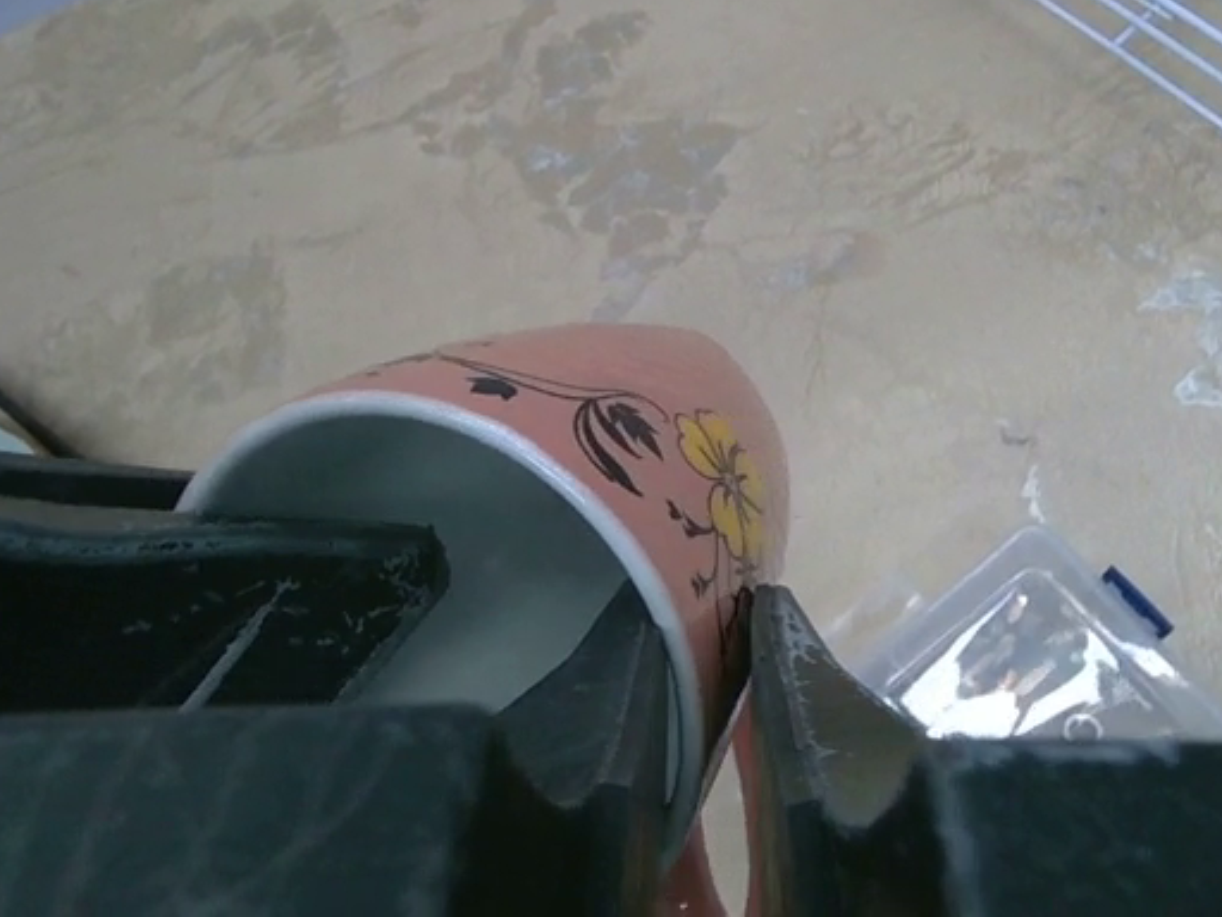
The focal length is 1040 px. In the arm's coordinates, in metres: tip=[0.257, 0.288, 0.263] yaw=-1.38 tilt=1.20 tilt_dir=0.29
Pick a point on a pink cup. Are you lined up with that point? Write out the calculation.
Pink cup: at (628, 416)
Going straight down, the gripper lands at: (711, 612)
Offset right in the image ≈ -0.006 m
Offset up in the image ≈ 0.023 m
Image right, in the arm's axes = (cos(yaw), sin(yaw)) = (cos(-1.38), sin(-1.38)) = (0.190, -0.982)
Image up, in the arm's axes = (-sin(yaw), cos(yaw)) = (0.982, 0.190)
Move = offset right × image right + offset up × image up = -0.006 × (0.190, -0.982) + 0.023 × (0.982, 0.190) = (0.021, 0.010) m
Goal = tip + move = (0.257, 0.288) + (0.021, 0.010) = (0.278, 0.298) m
Length of the move = √(0.021² + 0.010²) = 0.023 m
Lined up (within 0.02 m)? 0.023 ≥ 0.02, so no
